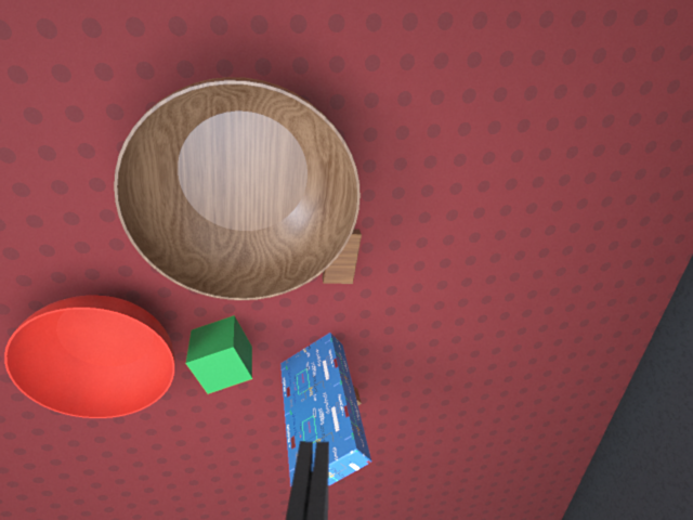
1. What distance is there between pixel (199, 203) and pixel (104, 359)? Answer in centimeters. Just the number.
20
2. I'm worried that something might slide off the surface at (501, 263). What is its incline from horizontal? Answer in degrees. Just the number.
0
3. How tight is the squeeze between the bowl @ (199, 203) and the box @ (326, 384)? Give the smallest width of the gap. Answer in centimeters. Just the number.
12
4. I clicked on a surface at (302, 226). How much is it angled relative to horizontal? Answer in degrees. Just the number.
43
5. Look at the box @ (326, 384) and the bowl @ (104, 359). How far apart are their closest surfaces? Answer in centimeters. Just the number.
11
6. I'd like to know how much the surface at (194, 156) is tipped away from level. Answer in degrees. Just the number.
0
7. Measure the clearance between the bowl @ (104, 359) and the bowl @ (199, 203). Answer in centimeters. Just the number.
6
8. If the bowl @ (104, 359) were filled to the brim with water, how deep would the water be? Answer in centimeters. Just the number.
4
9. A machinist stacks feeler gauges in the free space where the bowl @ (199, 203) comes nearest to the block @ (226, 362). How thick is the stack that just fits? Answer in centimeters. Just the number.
7
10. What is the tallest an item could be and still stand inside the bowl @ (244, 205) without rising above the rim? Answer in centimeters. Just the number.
6
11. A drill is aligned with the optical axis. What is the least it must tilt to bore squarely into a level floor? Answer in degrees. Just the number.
34
